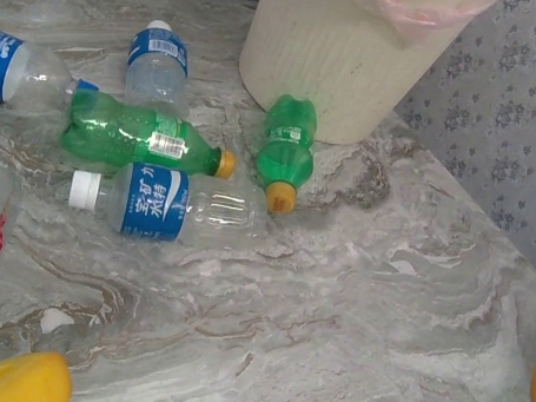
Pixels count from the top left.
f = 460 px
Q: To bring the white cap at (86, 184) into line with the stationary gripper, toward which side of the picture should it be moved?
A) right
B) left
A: A)
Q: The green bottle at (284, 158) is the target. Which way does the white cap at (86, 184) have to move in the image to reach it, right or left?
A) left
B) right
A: B)
